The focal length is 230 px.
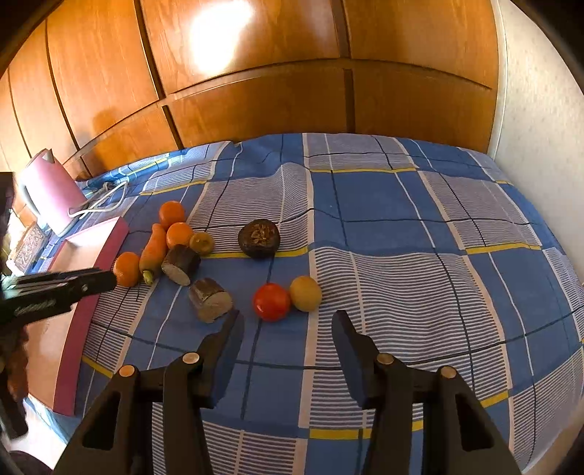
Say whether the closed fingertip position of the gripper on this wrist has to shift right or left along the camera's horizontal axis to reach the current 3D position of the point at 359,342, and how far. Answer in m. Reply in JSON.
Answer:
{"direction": "right", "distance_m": 0.028}

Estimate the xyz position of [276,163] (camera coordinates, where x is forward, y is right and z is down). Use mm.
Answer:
(319, -16, -137)

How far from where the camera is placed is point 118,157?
0.450 meters

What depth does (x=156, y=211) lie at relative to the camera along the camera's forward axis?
32.1 cm

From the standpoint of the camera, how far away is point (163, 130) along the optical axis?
0.414 m

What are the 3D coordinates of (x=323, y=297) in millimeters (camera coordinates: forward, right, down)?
(176, 29, 34)

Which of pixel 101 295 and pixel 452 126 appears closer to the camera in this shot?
pixel 101 295

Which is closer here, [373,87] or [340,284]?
[340,284]

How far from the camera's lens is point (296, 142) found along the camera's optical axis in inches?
14.55

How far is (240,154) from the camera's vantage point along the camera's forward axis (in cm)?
37.0

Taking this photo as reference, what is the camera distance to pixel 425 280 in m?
0.173

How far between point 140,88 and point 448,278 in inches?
25.43

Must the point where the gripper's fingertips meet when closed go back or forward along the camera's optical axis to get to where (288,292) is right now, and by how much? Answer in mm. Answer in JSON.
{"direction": "forward", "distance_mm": 42}

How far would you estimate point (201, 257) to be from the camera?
0.773 feet

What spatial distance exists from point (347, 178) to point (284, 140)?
0.163 metres

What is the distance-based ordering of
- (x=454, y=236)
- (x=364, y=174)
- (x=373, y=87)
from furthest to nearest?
(x=373, y=87)
(x=364, y=174)
(x=454, y=236)

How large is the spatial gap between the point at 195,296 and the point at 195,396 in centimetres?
11.7

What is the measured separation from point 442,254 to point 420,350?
10.8cm

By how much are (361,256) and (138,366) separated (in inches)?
9.07

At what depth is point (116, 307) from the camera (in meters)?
0.201

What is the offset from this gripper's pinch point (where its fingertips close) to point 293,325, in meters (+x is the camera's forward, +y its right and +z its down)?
(0.038, 0.003, 0.017)

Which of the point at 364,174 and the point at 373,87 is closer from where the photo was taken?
the point at 364,174

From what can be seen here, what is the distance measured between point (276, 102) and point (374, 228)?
334 mm

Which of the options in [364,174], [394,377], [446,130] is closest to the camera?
[394,377]

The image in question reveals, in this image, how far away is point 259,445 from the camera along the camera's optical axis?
10.7 centimetres

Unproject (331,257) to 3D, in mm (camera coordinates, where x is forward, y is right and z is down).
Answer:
(192, 38, 2)

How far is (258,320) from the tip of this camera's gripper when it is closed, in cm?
5.4
